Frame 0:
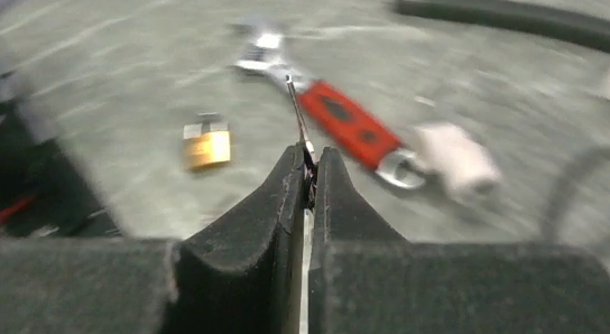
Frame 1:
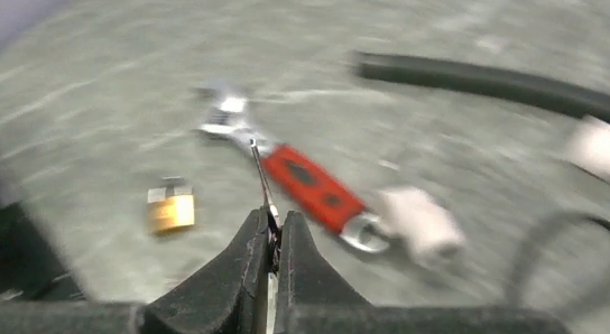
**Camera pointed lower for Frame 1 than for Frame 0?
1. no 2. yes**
1.

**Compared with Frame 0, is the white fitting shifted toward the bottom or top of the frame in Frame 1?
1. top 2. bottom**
2.

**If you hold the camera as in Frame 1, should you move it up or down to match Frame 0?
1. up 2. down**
2.

